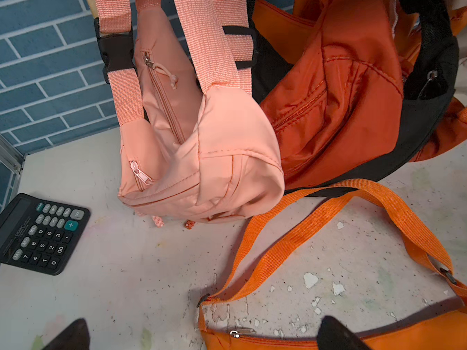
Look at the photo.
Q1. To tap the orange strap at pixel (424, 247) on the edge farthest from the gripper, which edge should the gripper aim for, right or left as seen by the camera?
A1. right

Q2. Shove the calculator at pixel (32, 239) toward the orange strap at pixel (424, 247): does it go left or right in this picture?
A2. right

